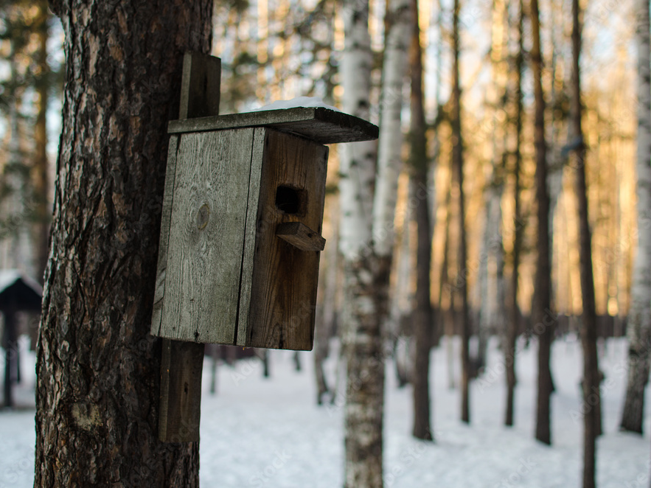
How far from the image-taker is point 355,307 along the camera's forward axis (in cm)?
514

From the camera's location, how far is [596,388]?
21.5 feet

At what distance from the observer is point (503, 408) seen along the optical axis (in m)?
11.8

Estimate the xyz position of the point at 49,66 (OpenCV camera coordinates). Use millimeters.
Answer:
(-4661, -2998, 9635)

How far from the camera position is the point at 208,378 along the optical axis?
55.0ft

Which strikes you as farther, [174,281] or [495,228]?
[495,228]

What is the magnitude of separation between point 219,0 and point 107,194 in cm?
778

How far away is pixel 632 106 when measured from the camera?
2003 cm

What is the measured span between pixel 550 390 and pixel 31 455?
7.03m

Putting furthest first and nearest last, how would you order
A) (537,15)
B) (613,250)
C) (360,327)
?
1. (613,250)
2. (537,15)
3. (360,327)

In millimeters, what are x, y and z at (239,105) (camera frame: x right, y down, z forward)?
(-1451, -2357, 9759)

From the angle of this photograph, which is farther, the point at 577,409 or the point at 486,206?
the point at 486,206

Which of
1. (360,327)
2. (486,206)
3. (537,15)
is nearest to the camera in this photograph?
(360,327)

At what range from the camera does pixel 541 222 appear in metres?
8.41

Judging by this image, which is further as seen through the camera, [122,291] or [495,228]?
[495,228]

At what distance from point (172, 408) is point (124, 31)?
1.17 meters

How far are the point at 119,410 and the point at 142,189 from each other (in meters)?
0.67

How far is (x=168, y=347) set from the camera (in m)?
1.77

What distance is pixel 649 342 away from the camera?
31.3 feet

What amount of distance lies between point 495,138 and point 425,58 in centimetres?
560

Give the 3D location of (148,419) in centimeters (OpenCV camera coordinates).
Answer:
(-53, 53, 173)

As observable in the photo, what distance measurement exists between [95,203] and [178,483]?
0.90 m

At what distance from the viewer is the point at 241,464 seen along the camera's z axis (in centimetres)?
716
